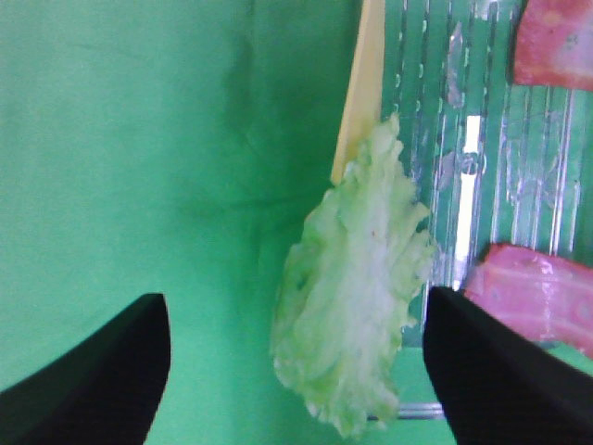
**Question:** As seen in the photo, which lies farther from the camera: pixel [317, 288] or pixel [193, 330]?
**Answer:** Pixel [193, 330].

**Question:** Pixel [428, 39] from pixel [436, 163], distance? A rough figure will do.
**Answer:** 2 in.

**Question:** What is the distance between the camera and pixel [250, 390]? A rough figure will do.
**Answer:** 9 in.

